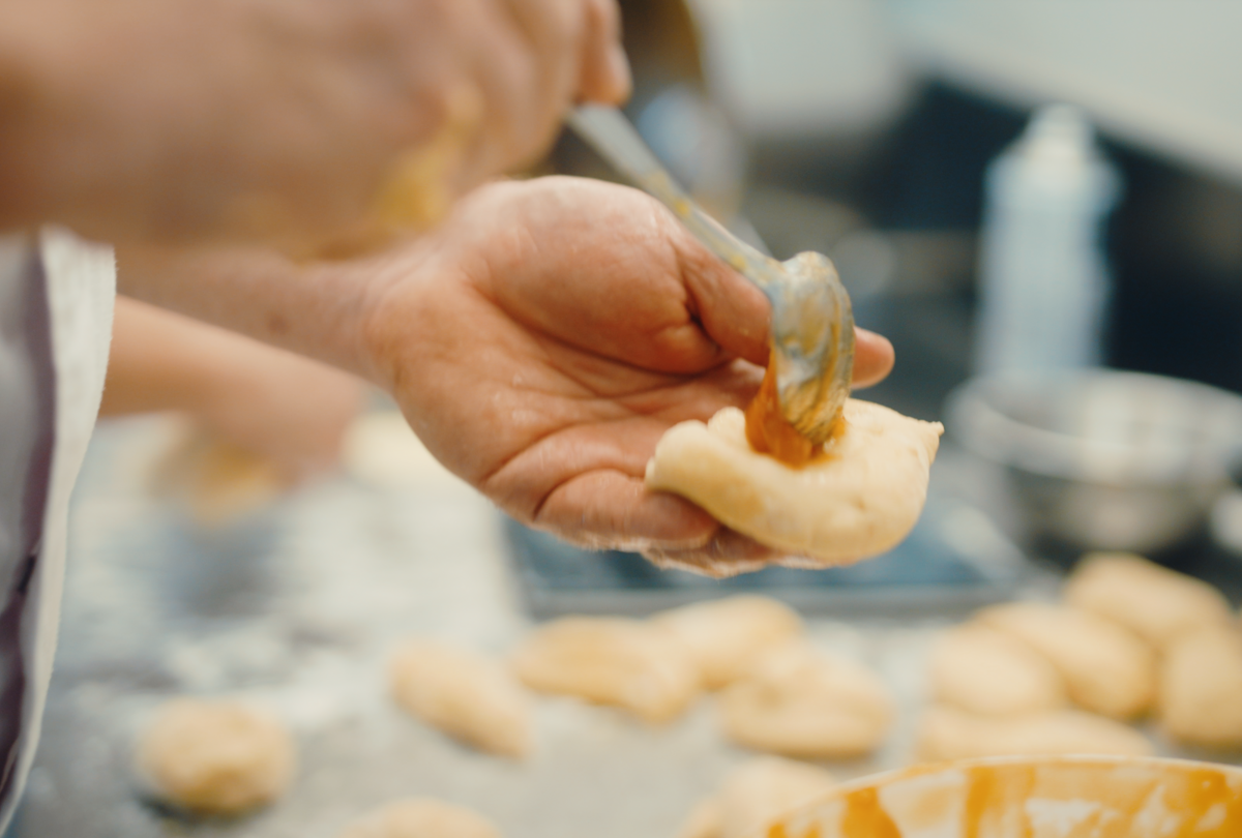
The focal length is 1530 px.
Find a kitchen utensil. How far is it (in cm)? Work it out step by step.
Location: (781, 283)
Edges: (592, 105), (849, 395)
Size in pixels = √((849 − 592)² + (395 − 105)²) = 387 px
Actual size ≈ 11.0 cm
Depth = focal length × actual size ÷ size in pixels = 1530 × 11.0 ÷ 387 = 43.5 cm
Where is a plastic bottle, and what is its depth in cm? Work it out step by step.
Location: (1044, 248)
Edges: (1030, 367), (1062, 105)
Size in pixels = √((1062 − 1030)² + (367 − 105)²) = 264 px
Actual size ≈ 17.7 cm
Depth = focal length × actual size ÷ size in pixels = 1530 × 17.7 ÷ 264 = 102.6 cm
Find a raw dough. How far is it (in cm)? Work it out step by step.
Location: (811, 492)
Edges: (647, 476), (925, 488)
Size in pixels = √((925 − 647)² + (488 − 476)²) = 278 px
Actual size ≈ 8.4 cm
Depth = focal length × actual size ÷ size in pixels = 1530 × 8.4 ÷ 278 = 46.2 cm
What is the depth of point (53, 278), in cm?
51.3
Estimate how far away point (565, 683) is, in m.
0.678
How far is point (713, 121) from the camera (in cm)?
98.4
